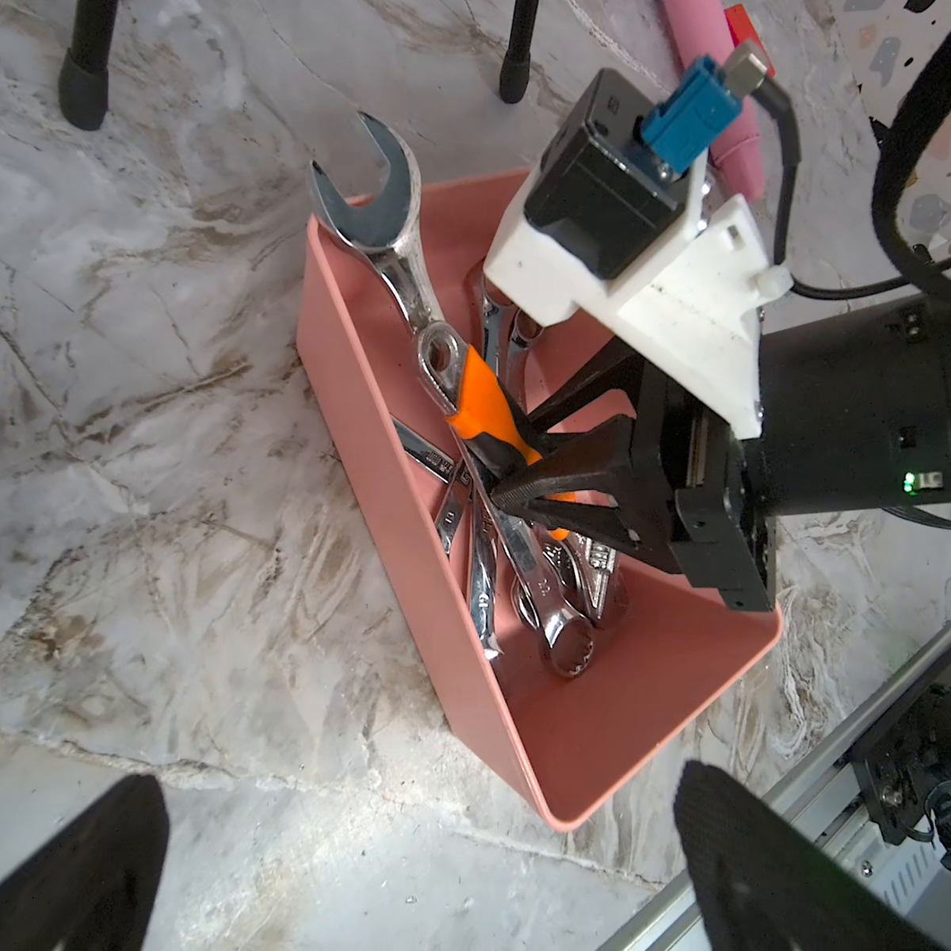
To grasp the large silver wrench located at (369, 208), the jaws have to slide left.
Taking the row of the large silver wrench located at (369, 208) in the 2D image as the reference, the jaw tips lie below it.
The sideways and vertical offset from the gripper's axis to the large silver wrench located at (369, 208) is 19 millimetres left and 88 millimetres up.
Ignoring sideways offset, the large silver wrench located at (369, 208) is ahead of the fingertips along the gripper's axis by 146 millimetres.
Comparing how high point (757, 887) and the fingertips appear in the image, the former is lower.
